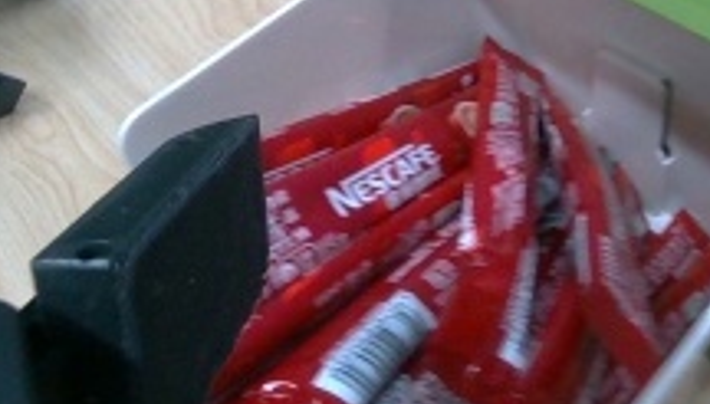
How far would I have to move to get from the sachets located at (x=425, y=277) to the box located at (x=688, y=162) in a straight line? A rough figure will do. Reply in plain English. 0.10 metres
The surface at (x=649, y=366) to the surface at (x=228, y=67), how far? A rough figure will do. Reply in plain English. Roughly 0.13 metres.
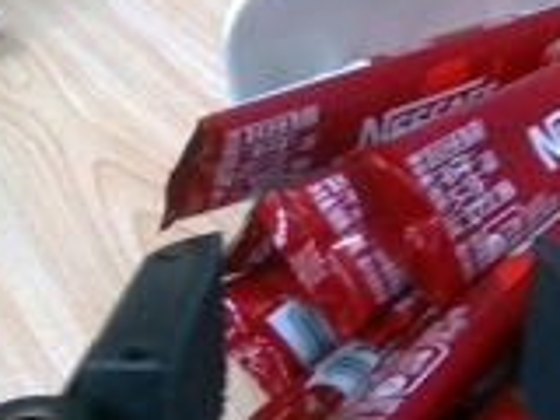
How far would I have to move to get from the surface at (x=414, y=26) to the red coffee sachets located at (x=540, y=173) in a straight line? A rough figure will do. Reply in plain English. 0.04 metres
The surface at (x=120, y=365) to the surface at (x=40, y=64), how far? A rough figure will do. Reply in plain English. Roughly 0.25 metres.
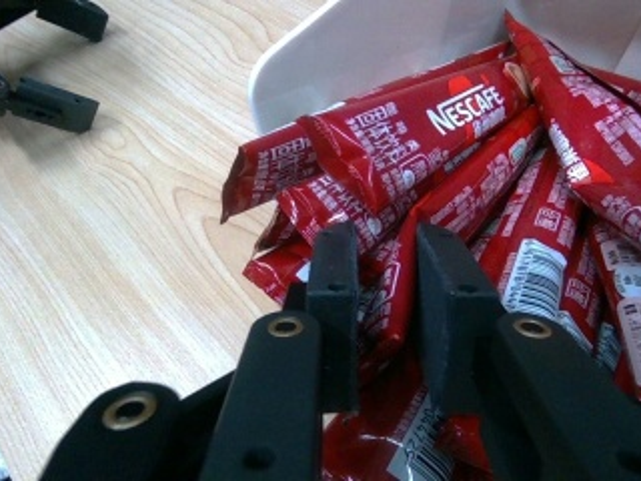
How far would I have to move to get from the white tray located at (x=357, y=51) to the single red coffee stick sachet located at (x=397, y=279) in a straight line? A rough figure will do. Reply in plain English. 0.07 metres
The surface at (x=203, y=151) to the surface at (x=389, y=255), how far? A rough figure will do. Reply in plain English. Roughly 0.18 metres.
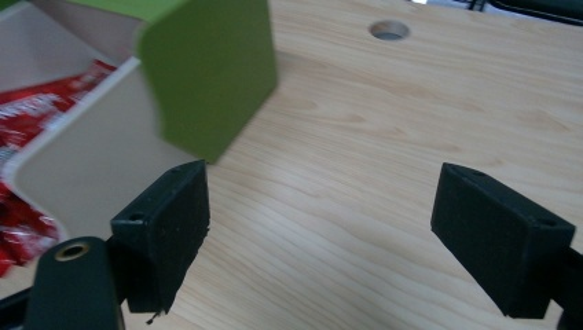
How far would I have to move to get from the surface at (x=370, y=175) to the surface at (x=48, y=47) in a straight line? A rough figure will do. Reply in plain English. 0.27 metres
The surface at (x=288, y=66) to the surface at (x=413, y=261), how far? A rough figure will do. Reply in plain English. Roughly 0.24 metres.
